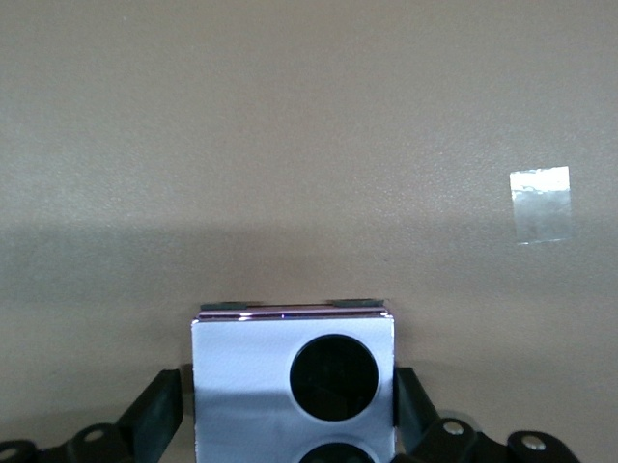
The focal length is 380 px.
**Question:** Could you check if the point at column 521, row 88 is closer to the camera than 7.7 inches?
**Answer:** yep

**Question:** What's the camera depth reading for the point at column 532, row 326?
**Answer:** around 5.9 inches

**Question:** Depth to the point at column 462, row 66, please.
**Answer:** around 5.8 inches

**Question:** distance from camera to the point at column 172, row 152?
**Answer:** around 5.7 inches

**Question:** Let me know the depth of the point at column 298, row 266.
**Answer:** around 5.8 inches

